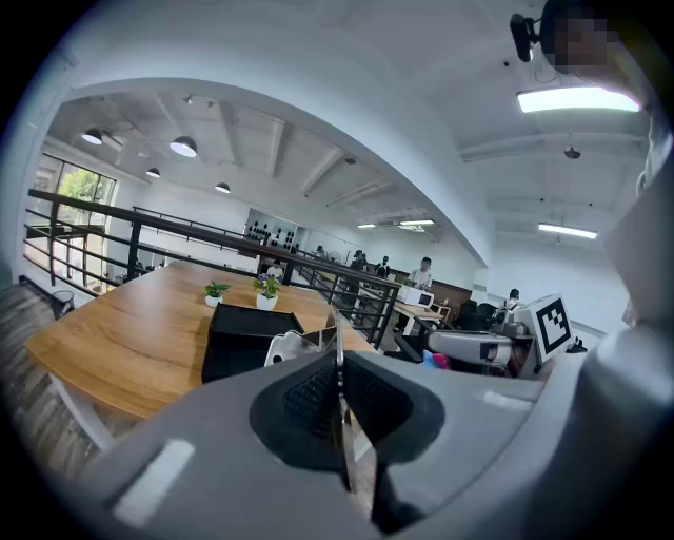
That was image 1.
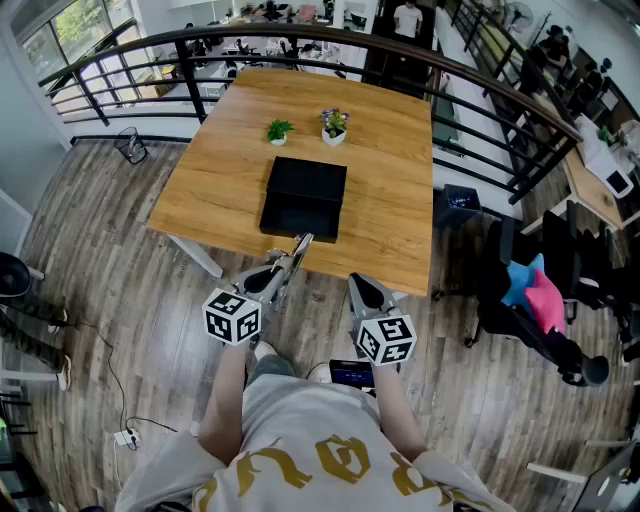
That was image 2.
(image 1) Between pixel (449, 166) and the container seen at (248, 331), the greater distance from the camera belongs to pixel (449, 166).
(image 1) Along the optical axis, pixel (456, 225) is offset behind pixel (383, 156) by 0.8m.
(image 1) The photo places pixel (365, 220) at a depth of 5.9m.
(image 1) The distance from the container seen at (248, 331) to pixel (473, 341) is 0.4m.
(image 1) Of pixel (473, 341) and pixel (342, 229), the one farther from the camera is pixel (342, 229).
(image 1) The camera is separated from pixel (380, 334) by 1.9m.
